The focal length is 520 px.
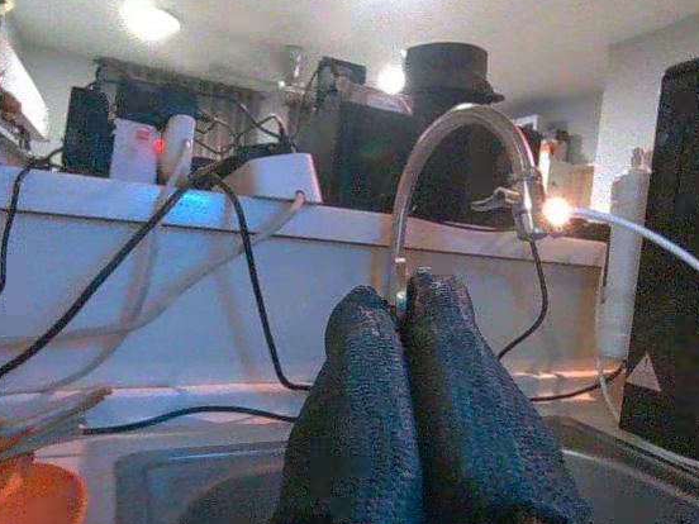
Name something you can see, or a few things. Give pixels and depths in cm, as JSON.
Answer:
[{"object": "curved chrome faucet", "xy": [462, 113], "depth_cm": 44.5}, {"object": "white back ledge", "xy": [137, 193], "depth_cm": 43.6}]

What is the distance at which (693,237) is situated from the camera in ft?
1.73

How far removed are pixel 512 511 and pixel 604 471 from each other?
57.5 centimetres

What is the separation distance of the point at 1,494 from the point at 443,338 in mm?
284

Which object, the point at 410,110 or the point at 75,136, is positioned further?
the point at 410,110

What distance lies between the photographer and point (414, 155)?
0.50 metres

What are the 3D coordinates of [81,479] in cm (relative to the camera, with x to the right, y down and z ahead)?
(-20.2, 16.4, 37.8)

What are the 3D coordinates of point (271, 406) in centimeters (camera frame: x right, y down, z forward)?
(-7.9, 14.8, 51.5)

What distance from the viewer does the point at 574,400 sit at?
706 millimetres

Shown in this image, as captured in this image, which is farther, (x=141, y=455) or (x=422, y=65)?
(x=422, y=65)

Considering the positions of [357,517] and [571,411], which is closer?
[357,517]

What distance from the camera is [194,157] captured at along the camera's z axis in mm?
493

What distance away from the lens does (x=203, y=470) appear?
1.350ft

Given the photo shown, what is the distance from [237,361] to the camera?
0.51 meters

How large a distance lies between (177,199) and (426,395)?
0.41 metres

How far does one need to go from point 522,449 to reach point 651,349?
61.2 cm

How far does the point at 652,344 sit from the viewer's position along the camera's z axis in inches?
22.45

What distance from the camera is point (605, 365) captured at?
0.66 metres
